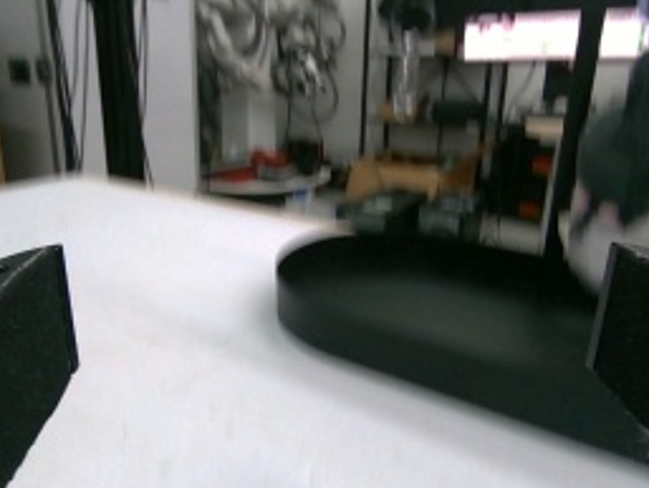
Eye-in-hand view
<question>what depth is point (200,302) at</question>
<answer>around 35.3 cm</answer>
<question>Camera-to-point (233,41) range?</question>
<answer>around 280.4 cm</answer>
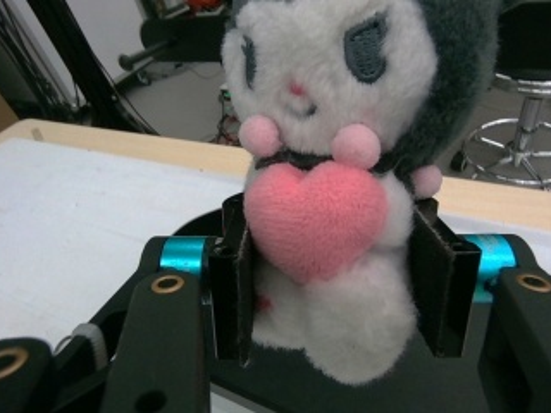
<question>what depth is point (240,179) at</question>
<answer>around 41.1 cm</answer>
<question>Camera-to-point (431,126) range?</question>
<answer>around 7.6 cm</answer>
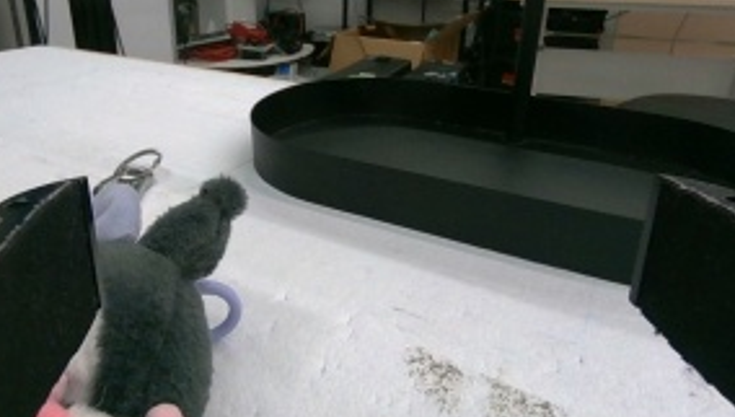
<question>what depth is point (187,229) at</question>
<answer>around 15.9 cm</answer>
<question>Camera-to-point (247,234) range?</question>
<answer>around 26.6 cm</answer>
